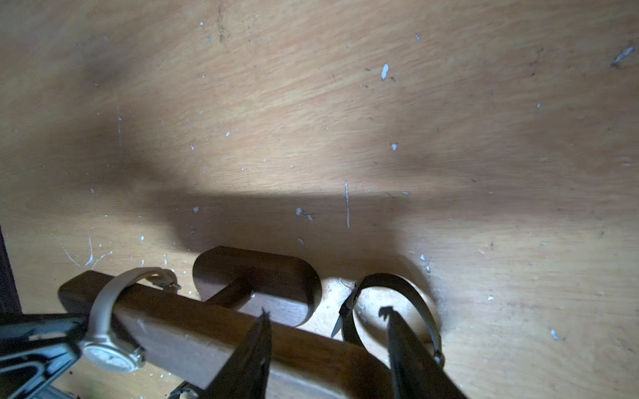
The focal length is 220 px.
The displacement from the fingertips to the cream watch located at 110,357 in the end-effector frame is 129 mm to the left, 52 mm down and 16 mm forward.
